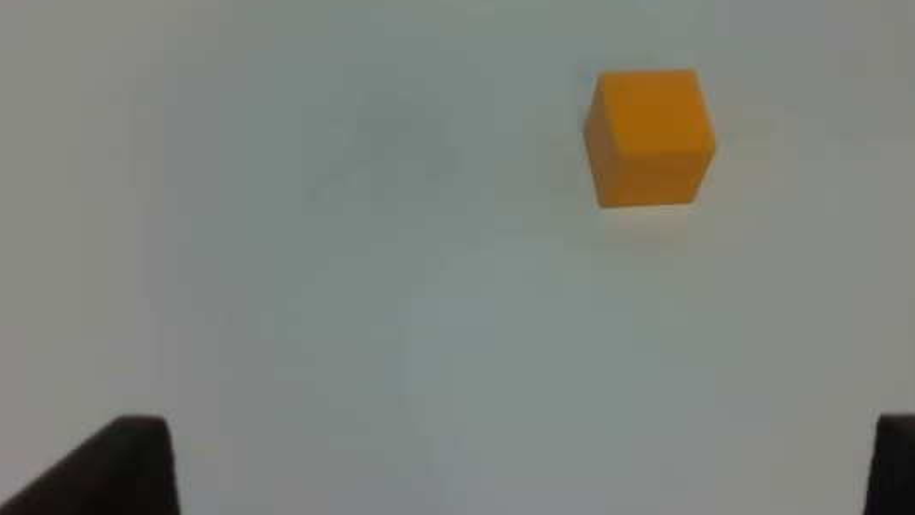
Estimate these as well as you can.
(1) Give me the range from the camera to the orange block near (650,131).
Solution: Somewhere near 37.9 cm.
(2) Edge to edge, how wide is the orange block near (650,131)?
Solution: I'd put it at 4.9 cm.
